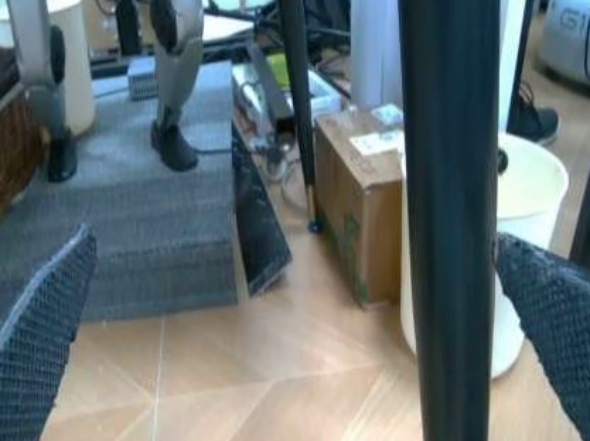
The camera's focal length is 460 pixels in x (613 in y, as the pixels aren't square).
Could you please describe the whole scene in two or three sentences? The view shows an indoor space with a light wood floor, where a brown cardboard box and a pale bin stand behind a thick black pole. On the left, the grey legs of a robot rest on a grey carpeted platform, with cables and assorted equipment behind it. Dark textured gripper fingers are visible at the left and right edges.
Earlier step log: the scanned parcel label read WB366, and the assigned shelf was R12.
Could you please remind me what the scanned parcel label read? It read WB366.
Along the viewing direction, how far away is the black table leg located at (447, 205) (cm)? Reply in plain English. Measured from the camera, the black table leg located at (447, 205) is 26.5 cm away.
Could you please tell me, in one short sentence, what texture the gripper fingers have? The gripper fingers have a woven, grid-like texture.
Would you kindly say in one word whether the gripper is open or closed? Open
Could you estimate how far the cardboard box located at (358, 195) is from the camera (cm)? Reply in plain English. From where the picture was taken, the cardboard box located at (358, 195) is about 85.5 cm away.
